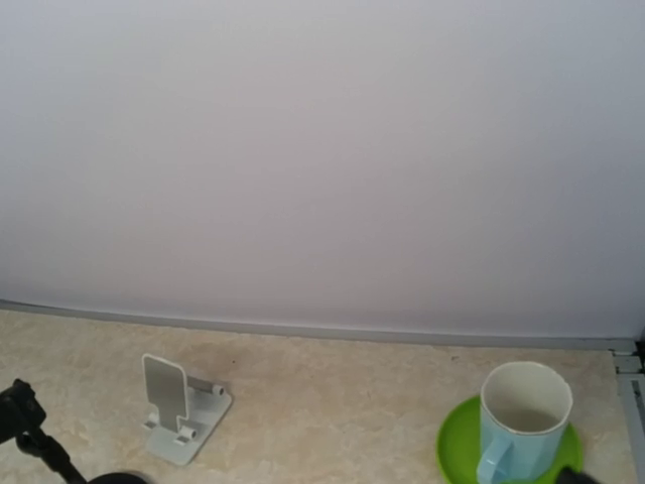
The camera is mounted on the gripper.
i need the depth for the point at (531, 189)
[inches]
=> about 21 in
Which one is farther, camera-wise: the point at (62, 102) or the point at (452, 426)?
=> the point at (62, 102)
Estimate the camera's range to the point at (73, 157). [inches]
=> about 26 in
